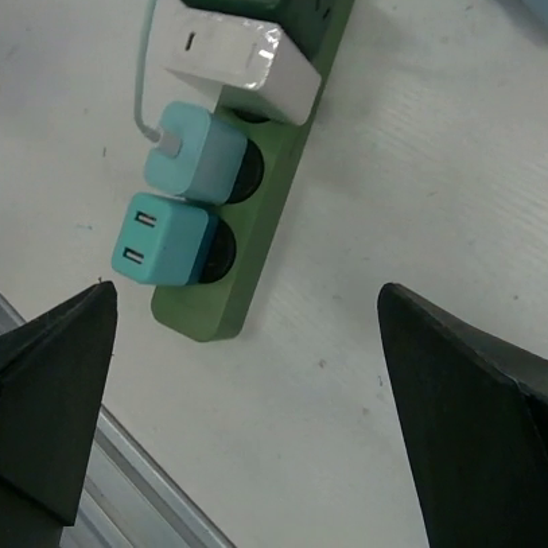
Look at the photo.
Q1. Should the TCP slide left or right to align with the green power strip near (206, 311)?
A1. left

Q2. How far would the fingers have to move in a straight line to touch the white adapter near (238, 57)? Report lengths in centimetres. No need to be exact. Number only.
A2. 11

Q3. how much further does the gripper need to advance to be level with the green power strip near (206, 311)
Report lengths in centimetres. No need to be exact. Number only.
A3. 6

